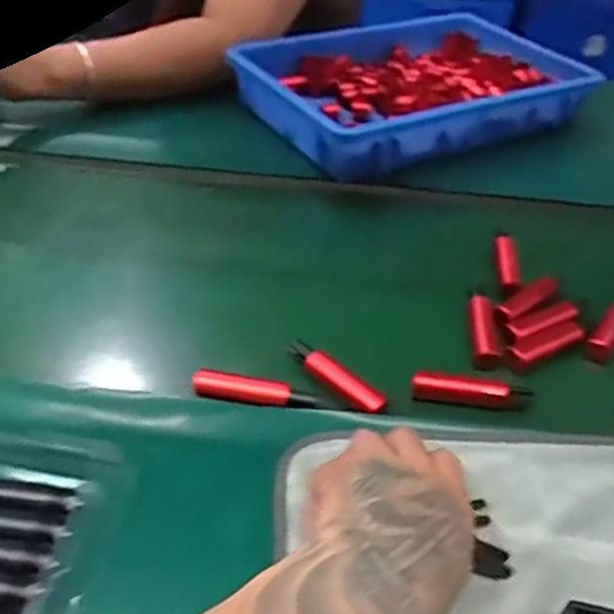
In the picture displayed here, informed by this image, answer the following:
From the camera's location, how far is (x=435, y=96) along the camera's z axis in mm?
747

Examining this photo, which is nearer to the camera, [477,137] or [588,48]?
[477,137]

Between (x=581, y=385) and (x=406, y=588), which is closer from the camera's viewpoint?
(x=406, y=588)

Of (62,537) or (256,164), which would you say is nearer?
(62,537)

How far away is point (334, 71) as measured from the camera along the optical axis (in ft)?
2.737

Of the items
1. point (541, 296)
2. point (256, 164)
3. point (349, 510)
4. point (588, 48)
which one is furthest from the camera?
point (588, 48)

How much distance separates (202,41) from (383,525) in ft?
2.028

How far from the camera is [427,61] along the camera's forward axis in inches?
33.65

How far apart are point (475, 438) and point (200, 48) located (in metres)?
0.531

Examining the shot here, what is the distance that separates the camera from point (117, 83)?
73.4 cm

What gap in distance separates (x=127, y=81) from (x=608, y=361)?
1.816 feet

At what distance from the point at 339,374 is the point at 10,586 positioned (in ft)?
0.771

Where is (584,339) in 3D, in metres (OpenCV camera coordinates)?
(0.210, 0.024, 0.511)

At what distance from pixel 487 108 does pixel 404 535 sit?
0.522 metres

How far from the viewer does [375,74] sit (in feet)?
2.785

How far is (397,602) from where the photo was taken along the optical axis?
0.795 ft

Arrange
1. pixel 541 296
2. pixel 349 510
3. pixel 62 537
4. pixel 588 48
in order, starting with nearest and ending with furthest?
pixel 349 510 < pixel 62 537 < pixel 541 296 < pixel 588 48

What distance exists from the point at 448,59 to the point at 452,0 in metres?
1.196

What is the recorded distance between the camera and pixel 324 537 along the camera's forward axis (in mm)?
254

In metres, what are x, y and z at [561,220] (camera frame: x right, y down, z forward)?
(0.280, -0.096, 0.745)

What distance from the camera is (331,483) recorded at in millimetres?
307

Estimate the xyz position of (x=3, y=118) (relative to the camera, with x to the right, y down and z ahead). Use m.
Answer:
(-0.336, -0.208, 0.755)

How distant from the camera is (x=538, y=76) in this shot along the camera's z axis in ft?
2.672
